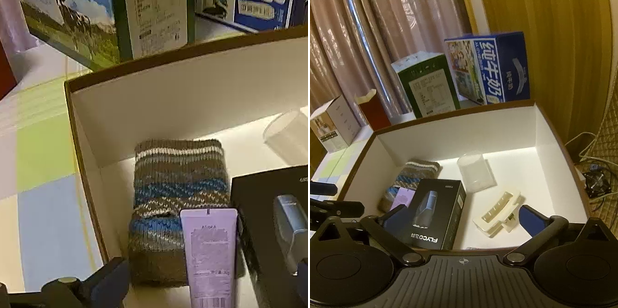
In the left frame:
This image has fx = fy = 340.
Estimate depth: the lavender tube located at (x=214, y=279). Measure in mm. Roughly 239 mm.
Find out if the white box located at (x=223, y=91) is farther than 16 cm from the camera Yes.
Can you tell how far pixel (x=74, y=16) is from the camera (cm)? Roughly 40.6 cm.
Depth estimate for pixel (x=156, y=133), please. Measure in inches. Roughly 13.4 in.
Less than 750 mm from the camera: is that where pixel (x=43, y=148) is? Yes.
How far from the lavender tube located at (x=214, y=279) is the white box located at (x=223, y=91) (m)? Roughly 0.177 m.
